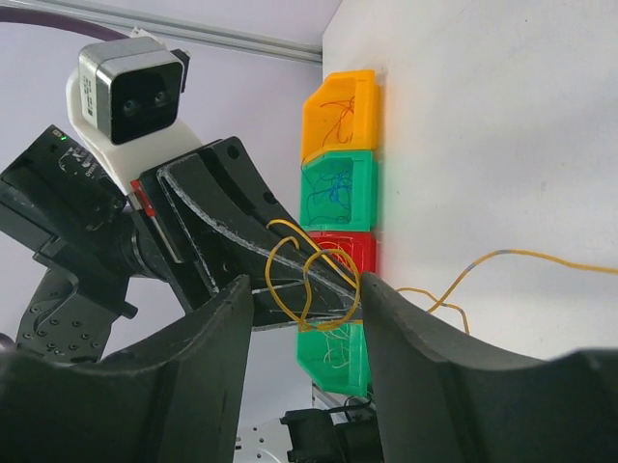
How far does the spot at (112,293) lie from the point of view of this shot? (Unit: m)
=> 0.268 m
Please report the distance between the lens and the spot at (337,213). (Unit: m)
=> 0.666 m
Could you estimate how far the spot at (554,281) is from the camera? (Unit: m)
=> 0.298 m
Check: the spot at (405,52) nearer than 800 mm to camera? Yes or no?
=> yes
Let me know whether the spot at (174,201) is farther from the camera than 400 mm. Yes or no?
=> no
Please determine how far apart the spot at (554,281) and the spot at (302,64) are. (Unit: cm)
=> 79.9 cm
